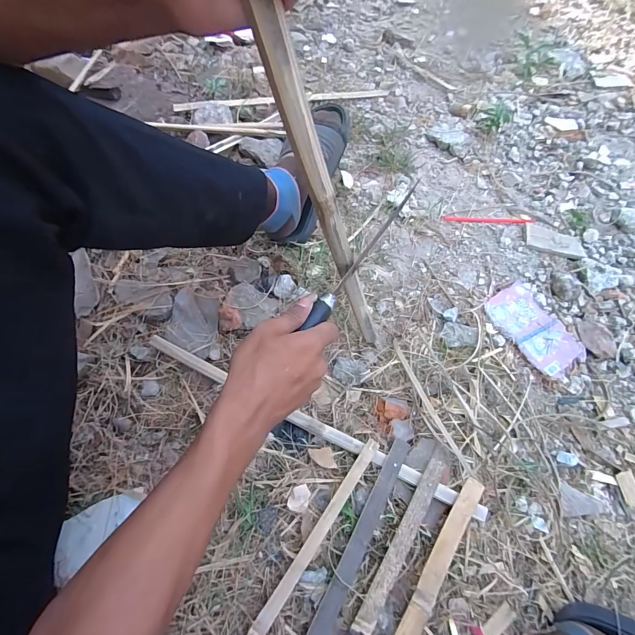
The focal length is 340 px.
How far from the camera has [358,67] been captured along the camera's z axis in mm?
920

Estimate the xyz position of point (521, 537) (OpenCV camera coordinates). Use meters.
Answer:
(0.253, 0.272, 0.422)

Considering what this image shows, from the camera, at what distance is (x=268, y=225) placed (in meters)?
0.551

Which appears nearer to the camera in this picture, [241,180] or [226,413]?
[226,413]

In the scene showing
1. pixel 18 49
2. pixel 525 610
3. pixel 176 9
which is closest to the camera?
pixel 176 9

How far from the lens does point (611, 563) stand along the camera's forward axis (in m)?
0.418

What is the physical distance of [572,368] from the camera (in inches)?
21.72

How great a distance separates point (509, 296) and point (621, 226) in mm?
311

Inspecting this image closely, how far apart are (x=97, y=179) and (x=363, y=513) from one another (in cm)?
43.6

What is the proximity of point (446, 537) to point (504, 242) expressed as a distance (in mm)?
532

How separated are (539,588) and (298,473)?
0.307 metres

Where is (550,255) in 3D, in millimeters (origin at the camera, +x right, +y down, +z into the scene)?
(448, -119, 653)

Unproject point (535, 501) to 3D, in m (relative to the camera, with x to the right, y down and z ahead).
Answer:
(0.284, 0.240, 0.443)

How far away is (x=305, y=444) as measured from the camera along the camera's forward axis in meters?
0.454

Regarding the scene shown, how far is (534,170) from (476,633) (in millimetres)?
826

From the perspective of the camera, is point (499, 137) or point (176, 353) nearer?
point (176, 353)

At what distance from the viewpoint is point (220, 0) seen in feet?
0.569

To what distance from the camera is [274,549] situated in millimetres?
393

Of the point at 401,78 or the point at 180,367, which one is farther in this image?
the point at 401,78

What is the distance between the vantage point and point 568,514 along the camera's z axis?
0.441m

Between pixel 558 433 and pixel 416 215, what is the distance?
43.6 cm

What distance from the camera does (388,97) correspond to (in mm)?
861

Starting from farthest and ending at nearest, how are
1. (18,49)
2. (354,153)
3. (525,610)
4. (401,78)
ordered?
1. (401,78)
2. (354,153)
3. (525,610)
4. (18,49)
